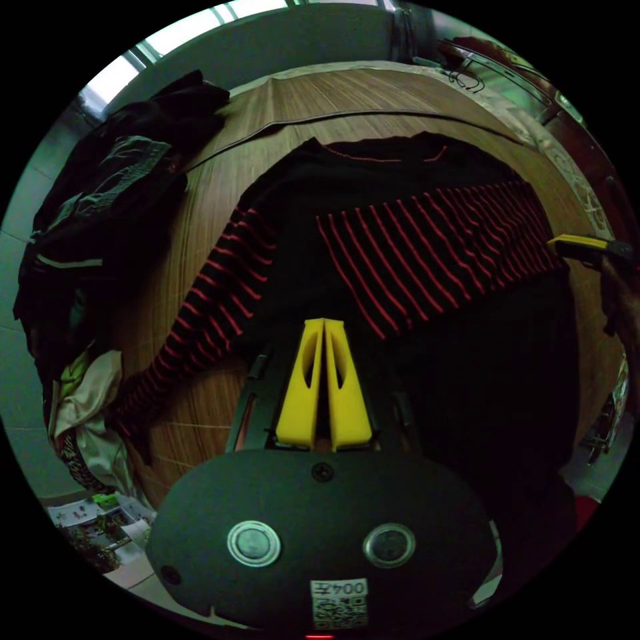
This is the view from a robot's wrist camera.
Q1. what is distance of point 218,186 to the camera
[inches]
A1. 11.1 inches

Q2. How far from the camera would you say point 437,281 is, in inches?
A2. 7.7 inches

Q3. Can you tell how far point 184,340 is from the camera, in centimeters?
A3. 21.6 centimeters

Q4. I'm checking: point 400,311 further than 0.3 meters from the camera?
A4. no

